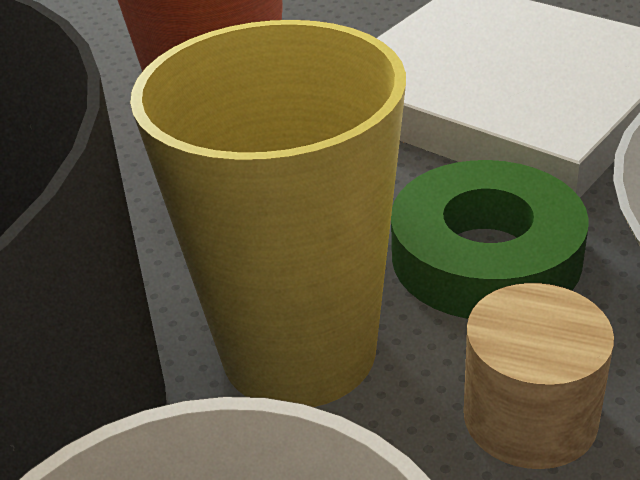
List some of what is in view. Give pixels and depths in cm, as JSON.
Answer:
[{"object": "cup", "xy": [280, 211], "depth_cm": 23.8}, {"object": "cylinder", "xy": [536, 374], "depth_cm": 25.5}]

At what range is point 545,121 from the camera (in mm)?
381

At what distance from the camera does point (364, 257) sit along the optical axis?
0.265 meters

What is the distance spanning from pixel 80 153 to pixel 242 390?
0.118m

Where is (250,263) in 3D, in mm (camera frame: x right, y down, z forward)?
(-19, 6, 252)

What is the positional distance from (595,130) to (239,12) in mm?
146

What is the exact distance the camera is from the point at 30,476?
166 mm

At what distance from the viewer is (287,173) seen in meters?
0.230

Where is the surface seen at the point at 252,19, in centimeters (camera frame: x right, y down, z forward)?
(-2.5, -8.3, 35.7)

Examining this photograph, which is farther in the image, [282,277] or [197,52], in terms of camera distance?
[197,52]

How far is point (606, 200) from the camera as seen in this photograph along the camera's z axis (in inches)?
14.61

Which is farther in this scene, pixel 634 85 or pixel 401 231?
pixel 634 85

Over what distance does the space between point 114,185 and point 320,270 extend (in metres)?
0.059

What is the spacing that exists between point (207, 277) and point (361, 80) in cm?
7.3

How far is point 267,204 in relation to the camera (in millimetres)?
236

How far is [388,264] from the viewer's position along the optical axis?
1.149ft

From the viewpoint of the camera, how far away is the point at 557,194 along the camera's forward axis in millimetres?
345

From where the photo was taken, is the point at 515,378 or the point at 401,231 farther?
the point at 401,231
